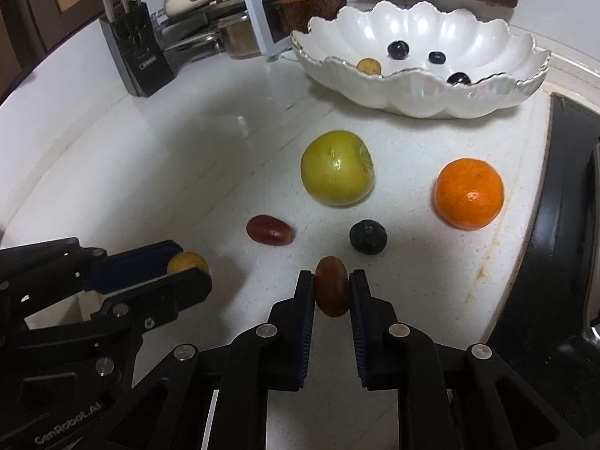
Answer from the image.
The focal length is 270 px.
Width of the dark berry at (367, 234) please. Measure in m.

roughly 0.022 metres

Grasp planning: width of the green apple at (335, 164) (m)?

roughly 0.045 metres

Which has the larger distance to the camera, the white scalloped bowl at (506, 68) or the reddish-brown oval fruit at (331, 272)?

the white scalloped bowl

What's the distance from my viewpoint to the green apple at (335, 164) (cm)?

roughly 15.8 centimetres

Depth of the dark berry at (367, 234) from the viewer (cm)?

roughly 15.6 centimetres

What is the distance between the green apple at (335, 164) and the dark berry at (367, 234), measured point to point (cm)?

roughly 4.4 centimetres

